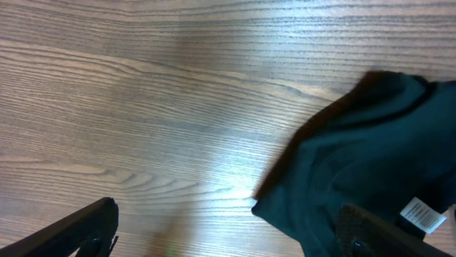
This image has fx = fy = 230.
Along where the gripper points, the separation between its tips and the black fabric at (375, 160) is 17 centimeters.
Centering the claw on the small white label at (418, 213) means moving it 21 centimeters to the right and 13 centimeters down.
The gripper's remaining advance to be level with the small white label at (418, 213) is 12 centimeters.
The sideways correction needed to align the end effector with the black fabric at (375, 160) is 18 centimeters to the right.
